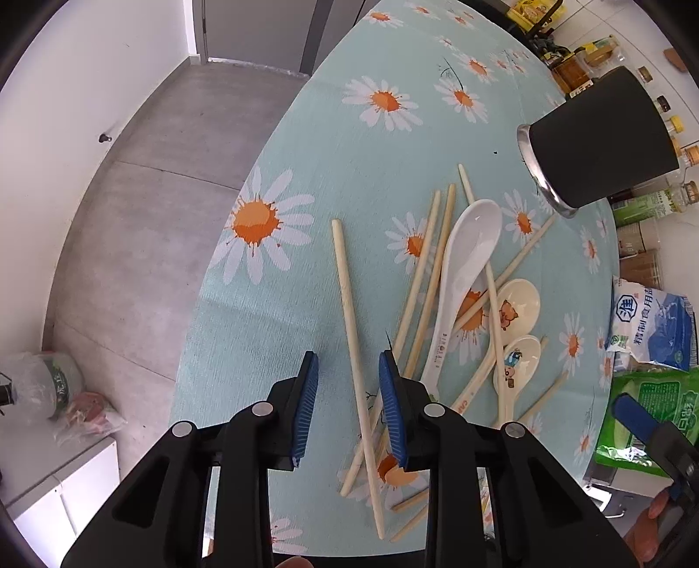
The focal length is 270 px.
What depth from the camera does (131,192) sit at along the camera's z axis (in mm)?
838

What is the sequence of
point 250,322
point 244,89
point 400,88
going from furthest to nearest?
point 244,89 > point 400,88 > point 250,322

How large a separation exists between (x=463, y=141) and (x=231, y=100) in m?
1.377

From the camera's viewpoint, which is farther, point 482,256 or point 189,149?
point 189,149

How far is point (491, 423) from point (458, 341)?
7.1 cm

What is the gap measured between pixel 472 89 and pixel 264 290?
28.5 centimetres

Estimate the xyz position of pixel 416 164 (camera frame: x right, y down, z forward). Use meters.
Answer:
(0.043, -0.085, 0.163)

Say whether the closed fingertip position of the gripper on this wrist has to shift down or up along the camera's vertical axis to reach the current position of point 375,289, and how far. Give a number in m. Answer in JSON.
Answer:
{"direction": "up", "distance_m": 0.036}

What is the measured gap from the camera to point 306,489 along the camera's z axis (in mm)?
118

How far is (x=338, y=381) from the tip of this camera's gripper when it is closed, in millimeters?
12

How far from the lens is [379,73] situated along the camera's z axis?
16.9 cm

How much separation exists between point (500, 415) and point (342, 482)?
11.4 cm

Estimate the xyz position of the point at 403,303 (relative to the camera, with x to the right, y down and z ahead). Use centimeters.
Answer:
(2.9, 0.6, 14.7)

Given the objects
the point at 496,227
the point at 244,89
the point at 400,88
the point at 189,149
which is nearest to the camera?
the point at 496,227

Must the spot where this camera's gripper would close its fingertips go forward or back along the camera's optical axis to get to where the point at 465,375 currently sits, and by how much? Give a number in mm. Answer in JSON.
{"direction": "forward", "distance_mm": 24}

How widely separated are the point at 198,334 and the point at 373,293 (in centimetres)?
9.2

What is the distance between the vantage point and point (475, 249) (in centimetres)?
14.9

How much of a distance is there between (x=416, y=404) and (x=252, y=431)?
0.054 m

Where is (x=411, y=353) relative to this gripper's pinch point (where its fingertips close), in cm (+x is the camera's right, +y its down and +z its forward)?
(3.3, -0.1, 1.3)

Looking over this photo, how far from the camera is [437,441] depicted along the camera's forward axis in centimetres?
6.7

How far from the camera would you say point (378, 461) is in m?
0.131

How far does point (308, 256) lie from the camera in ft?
0.444

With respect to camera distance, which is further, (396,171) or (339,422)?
(396,171)

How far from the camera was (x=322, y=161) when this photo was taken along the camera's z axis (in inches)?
5.67

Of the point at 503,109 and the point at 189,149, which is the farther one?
the point at 189,149

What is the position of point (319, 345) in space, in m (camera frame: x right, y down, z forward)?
(-0.016, 0.026, 0.131)

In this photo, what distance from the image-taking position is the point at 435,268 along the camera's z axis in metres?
0.154
